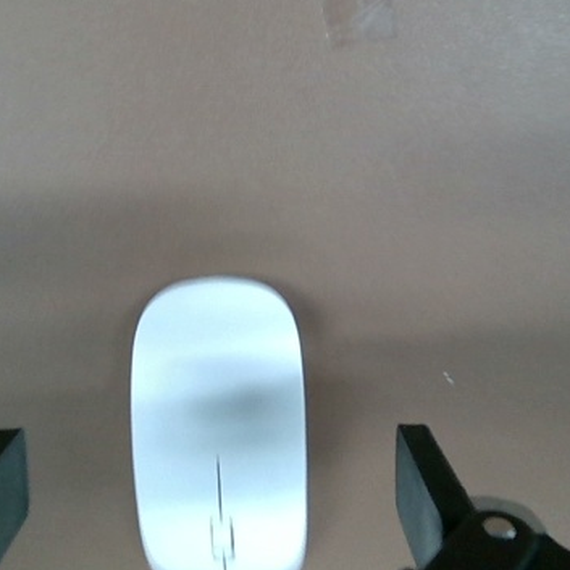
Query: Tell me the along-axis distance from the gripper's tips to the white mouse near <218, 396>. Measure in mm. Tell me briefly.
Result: 43 millimetres more.
